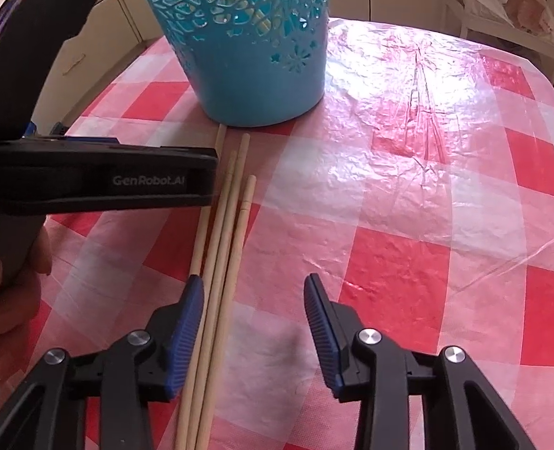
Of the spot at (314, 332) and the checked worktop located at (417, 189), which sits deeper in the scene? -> the checked worktop located at (417, 189)
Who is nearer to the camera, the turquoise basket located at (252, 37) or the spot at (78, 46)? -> the turquoise basket located at (252, 37)
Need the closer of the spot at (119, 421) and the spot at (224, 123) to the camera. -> the spot at (119, 421)
